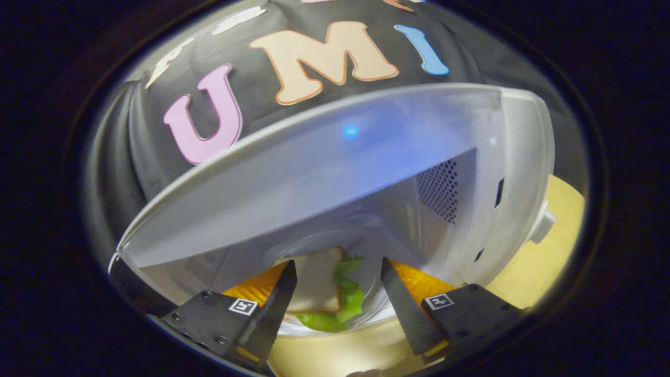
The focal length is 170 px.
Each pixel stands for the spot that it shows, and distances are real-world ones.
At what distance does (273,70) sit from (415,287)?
511mm

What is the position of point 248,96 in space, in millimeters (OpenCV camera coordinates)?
(-220, -271, 318)

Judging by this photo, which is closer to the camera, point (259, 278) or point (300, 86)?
point (259, 278)

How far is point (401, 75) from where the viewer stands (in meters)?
0.346

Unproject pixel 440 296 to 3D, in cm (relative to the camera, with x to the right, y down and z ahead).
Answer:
(5.5, 6.2, 5.8)

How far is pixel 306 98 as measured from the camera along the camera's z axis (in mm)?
350

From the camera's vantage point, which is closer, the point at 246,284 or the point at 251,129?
the point at 246,284

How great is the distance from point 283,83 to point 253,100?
8.9 cm

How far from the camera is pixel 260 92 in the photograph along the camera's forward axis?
32.1cm

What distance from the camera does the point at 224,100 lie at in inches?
11.97

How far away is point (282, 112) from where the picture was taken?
356 millimetres

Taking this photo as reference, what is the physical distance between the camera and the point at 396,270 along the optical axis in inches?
4.27

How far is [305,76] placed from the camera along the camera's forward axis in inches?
12.64

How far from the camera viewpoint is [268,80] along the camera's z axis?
0.309 meters

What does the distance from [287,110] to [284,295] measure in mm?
412

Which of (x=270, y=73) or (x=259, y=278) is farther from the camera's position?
(x=270, y=73)

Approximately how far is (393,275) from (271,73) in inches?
19.62

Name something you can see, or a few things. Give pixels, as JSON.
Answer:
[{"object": "sandwich", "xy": [324, 288]}]
